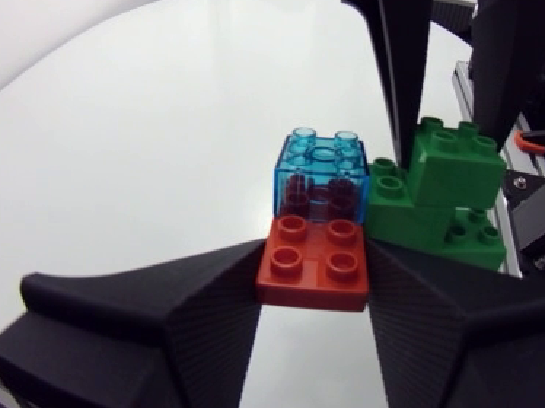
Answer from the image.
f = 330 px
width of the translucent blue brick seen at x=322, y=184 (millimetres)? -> 31
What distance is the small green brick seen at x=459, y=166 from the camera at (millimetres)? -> 100
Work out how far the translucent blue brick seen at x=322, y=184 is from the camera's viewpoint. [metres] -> 0.110
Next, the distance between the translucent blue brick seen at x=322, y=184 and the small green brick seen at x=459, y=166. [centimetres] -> 4.6
